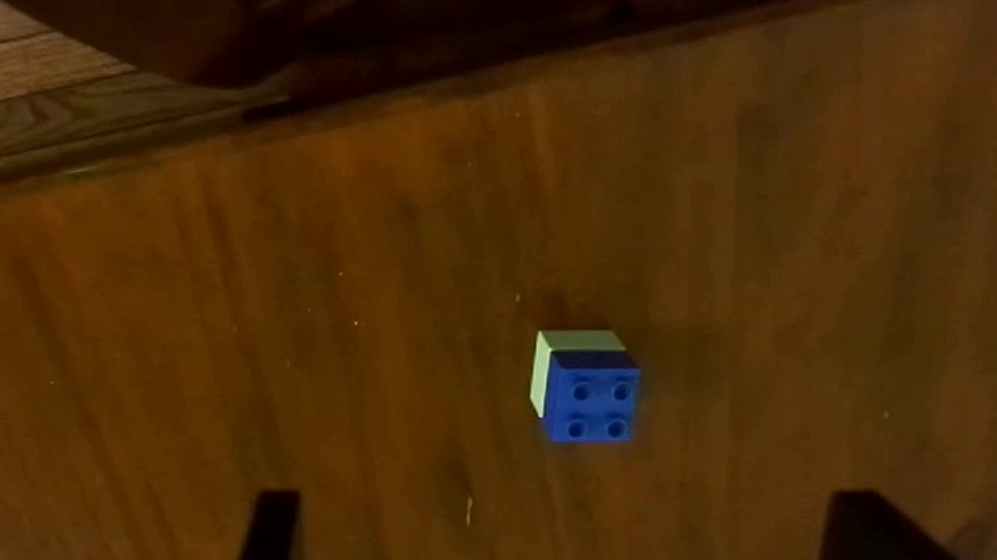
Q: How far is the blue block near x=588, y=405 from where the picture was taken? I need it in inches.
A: It's about 15.0 inches away.
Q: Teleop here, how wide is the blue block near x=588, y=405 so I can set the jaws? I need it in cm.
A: I'd say 4.6 centimetres.
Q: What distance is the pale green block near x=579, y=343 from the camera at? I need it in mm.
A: 398 millimetres from the camera.
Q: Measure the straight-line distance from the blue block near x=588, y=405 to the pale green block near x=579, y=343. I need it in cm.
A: My estimate is 3.0 centimetres.
